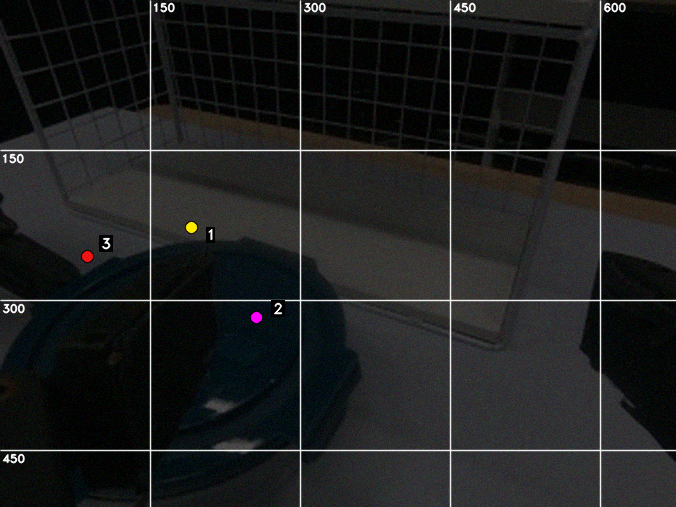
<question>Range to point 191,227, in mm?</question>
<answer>~389 millimeters</answer>
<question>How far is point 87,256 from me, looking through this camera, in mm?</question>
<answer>~375 millimeters</answer>
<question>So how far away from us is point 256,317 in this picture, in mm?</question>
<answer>~217 millimeters</answer>
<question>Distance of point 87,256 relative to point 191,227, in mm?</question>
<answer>~83 millimeters</answer>
